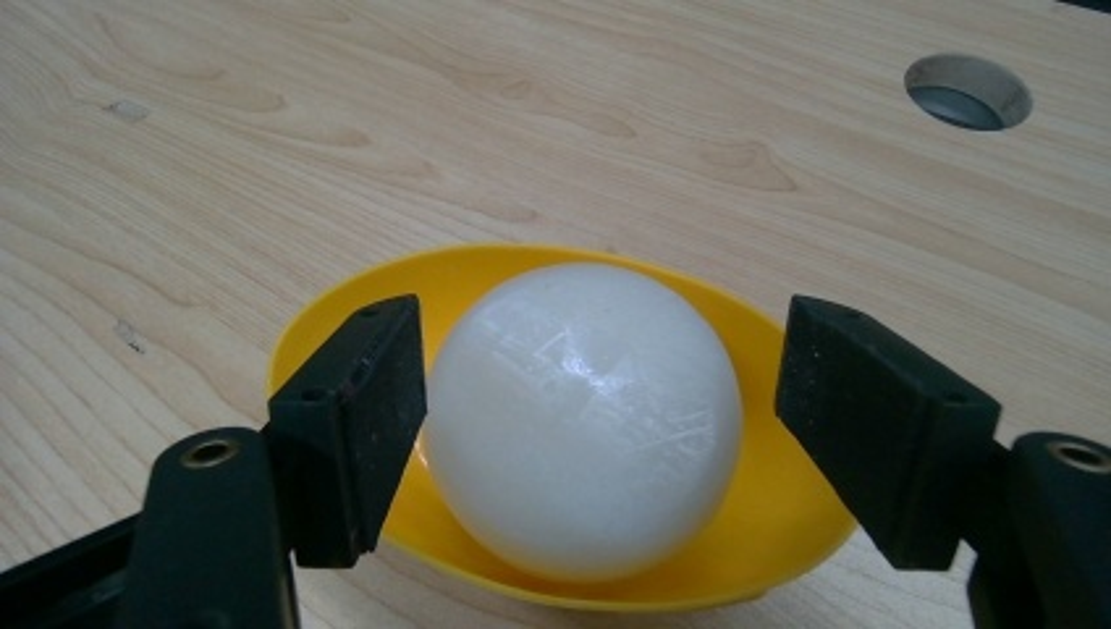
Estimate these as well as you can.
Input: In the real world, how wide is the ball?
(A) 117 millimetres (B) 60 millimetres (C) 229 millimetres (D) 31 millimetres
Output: (B)
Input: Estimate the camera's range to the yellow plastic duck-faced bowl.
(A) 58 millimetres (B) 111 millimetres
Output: (B)
